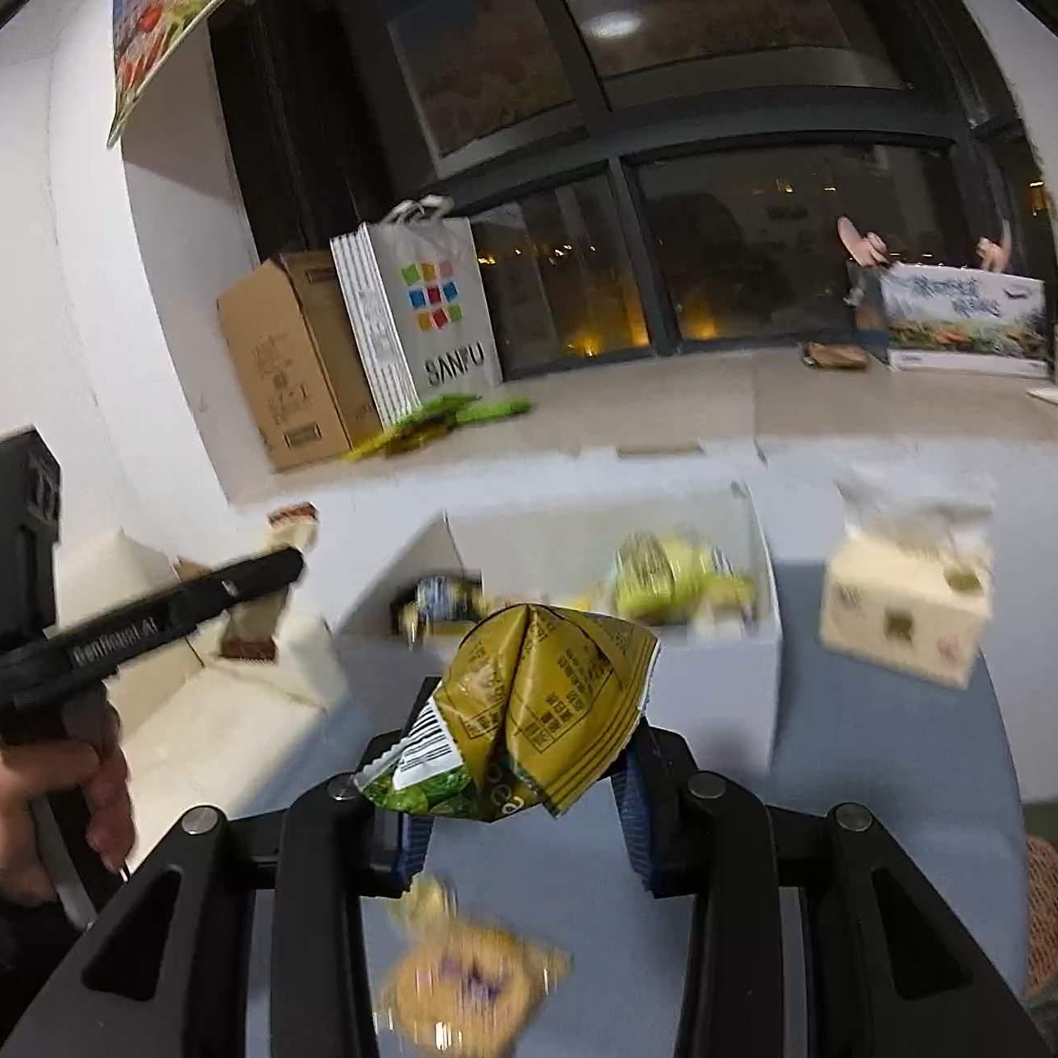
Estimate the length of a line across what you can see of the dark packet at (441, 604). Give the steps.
Physical size ≈ 7.8 cm
Endpoints: (389, 622), (483, 591)
Size in pixels = √((483 - 389)² + (622 - 591)²) = 99 px
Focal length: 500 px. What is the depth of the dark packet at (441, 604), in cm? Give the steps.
Depth = focal length · physical size / size in pixels = 500 · 7.8 / 99 = 39.4 cm
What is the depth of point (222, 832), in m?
0.060
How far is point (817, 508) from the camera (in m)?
0.417
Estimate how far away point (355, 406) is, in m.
0.843
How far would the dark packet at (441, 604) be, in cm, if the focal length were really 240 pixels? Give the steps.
Depth = focal length · physical size / size in pixels = 240 · 7.8 / 99 = 18.9 cm
